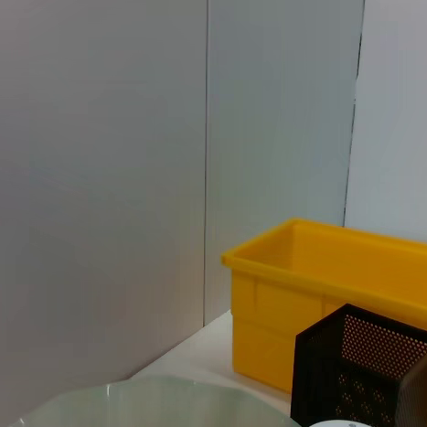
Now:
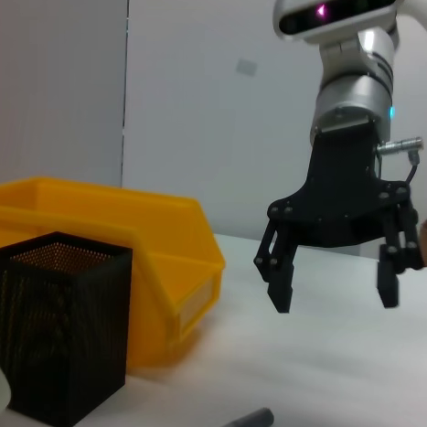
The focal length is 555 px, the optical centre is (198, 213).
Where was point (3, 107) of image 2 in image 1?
[254, 145]
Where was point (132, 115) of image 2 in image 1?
[361, 129]
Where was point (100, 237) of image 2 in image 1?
[398, 315]
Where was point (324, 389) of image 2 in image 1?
out of view
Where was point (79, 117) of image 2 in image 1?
[314, 140]
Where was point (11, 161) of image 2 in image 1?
[258, 196]
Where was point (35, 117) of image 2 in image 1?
[278, 149]
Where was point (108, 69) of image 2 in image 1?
[341, 84]
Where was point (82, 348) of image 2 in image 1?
out of view
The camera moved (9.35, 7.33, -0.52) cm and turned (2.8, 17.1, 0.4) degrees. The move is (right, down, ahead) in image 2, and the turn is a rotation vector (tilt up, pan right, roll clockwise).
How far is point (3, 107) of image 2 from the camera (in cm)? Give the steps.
In image 1: (254, 145)
Lens distortion: small
Without the rotation = (254, 145) rotated by (-2.8, -17.1, -0.4) degrees = (86, 172)
Parallax in x = 86 - 3 = 83 px
Pixels from centre = 86 - 198 = -112 px
Depth = (focal length * move right - pixels from centre * move ahead) / parallax = (555 * 9.35 - (-112) * (-0.52)) / 83 = (5189.25 - 58.24) / 83 = 5131.01 / 83 = 61.8 cm
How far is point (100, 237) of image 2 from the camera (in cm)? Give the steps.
In image 1: (398, 315)
Lens distortion: small
Without the rotation = (398, 315) rotated by (-2.8, -17.1, -0.4) degrees = (226, 336)
Parallax in x = 226 - 100 = 126 px
Pixels from centre = 226 - 198 = 28 px
Depth = (focal length * move right - pixels from centre * move ahead) / parallax = (555 * 9.35 - 28 * (-0.52)) / 126 = (5189.25 - (-14.56)) / 126 = 5203.81 / 126 = 41.3 cm
